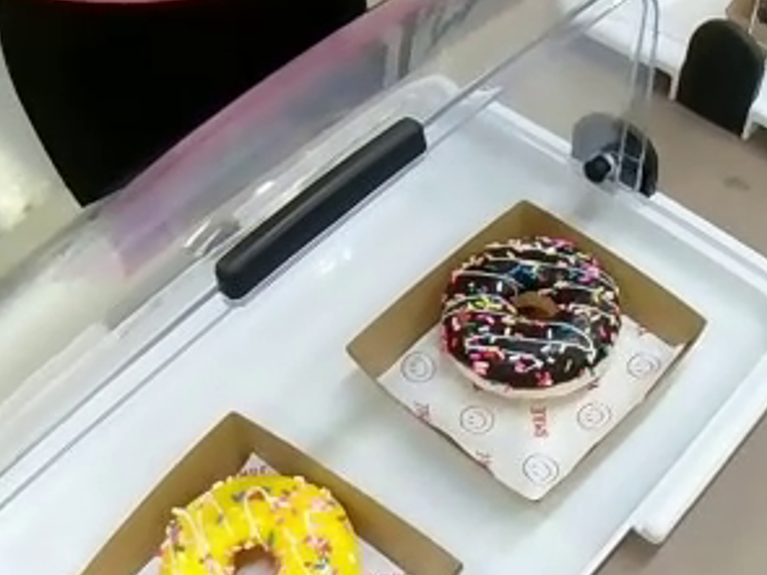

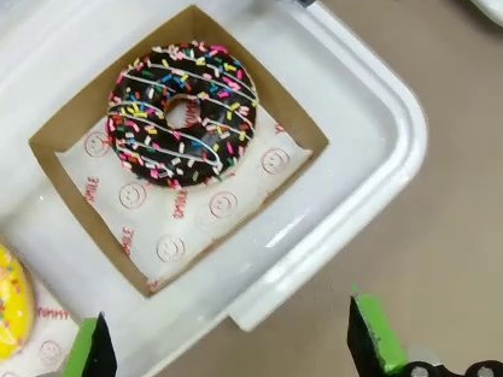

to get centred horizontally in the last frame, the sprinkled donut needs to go right.
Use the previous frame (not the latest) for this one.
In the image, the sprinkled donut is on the right.
